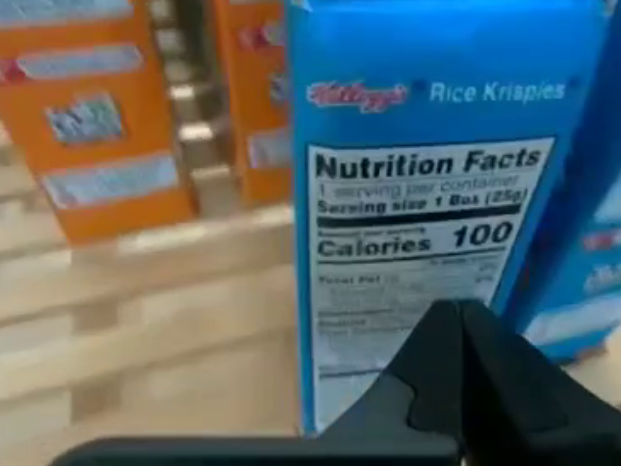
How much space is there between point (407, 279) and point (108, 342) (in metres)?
0.10

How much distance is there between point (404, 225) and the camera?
9.1cm

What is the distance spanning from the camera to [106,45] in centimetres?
14.3

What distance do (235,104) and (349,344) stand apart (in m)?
0.09

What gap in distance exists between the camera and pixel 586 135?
94 mm

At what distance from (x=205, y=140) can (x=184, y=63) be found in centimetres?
4.8

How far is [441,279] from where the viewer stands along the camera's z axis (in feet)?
0.34

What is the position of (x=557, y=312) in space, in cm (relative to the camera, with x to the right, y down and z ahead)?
(6.0, 1.9, 12.7)

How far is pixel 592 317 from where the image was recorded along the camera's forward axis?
135 millimetres

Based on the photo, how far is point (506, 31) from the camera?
0.219 ft

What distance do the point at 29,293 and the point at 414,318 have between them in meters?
0.13

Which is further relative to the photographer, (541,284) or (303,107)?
(541,284)

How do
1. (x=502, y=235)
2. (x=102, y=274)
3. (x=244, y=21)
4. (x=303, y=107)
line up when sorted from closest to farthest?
(x=303, y=107) < (x=502, y=235) < (x=244, y=21) < (x=102, y=274)

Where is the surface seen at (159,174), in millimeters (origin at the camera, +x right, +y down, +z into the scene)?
(-46, -18, 179)

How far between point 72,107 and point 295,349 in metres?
0.09

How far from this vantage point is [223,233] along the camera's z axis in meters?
0.20

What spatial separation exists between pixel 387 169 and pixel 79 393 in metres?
0.12

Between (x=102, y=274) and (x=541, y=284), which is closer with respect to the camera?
(x=541, y=284)

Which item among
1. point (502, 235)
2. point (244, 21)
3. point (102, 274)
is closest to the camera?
point (502, 235)

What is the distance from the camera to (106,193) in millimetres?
179

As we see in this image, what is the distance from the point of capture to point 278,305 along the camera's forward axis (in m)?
0.18

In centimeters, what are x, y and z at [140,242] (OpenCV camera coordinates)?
(-5.6, 0.3, 19.4)

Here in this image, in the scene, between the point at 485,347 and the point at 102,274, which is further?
the point at 102,274
